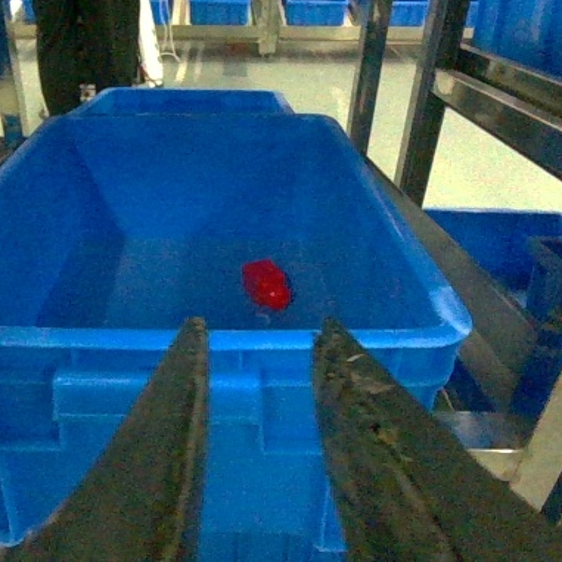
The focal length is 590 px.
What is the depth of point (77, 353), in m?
0.29
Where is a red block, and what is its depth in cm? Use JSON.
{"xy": [267, 282], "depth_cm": 60.6}
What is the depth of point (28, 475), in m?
0.34
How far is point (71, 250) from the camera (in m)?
0.70
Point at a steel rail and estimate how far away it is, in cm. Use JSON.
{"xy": [518, 112], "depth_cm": 75.8}
